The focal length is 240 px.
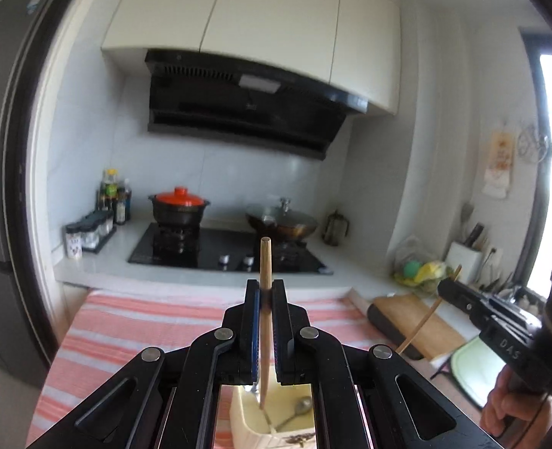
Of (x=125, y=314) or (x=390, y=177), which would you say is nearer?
(x=125, y=314)

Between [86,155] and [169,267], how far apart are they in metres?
0.54

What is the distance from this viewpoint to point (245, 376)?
0.07 m

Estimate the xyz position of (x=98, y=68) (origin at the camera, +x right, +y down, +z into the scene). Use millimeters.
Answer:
(-617, -560, 517)

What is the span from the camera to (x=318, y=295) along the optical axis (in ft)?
2.50

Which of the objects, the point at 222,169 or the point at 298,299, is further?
the point at 222,169

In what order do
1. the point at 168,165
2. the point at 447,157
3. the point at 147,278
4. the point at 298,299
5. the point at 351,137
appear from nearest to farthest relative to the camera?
the point at 147,278 → the point at 298,299 → the point at 447,157 → the point at 168,165 → the point at 351,137

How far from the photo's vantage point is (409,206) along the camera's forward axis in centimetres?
90.1

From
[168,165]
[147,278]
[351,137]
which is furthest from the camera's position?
[351,137]

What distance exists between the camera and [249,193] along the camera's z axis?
1178mm

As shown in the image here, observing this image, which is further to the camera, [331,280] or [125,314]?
[331,280]

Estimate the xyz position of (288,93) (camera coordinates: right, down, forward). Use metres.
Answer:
(0.055, -0.533, 0.856)

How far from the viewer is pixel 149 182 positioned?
1005mm

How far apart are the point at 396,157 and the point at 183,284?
0.96 metres

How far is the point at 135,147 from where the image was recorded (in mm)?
935

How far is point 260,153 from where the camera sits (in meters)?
1.14

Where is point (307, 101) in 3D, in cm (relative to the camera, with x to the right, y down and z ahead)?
(14.1, -52.3, 90.3)

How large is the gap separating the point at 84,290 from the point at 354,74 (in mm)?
1233

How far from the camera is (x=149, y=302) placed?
555 millimetres

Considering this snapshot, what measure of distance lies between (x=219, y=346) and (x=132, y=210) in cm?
116.5

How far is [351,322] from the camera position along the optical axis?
0.68m

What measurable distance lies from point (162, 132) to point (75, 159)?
1.368 ft

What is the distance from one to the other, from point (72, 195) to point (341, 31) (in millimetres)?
1201
